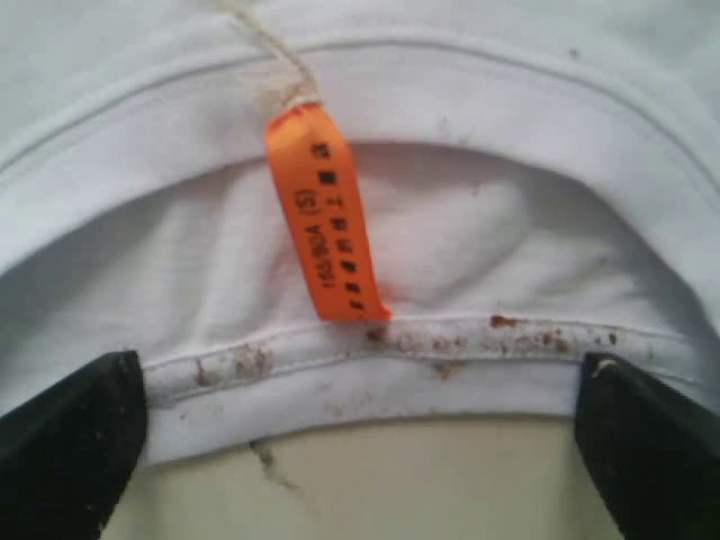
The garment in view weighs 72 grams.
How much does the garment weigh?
72 grams
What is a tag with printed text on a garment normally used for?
It normally gives information about the garment, such as its size.
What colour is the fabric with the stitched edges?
The fabric is white.
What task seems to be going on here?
The gripper seems to be handling or spreading out a piece of clothing.
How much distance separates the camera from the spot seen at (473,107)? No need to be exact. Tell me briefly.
11 cm or so.
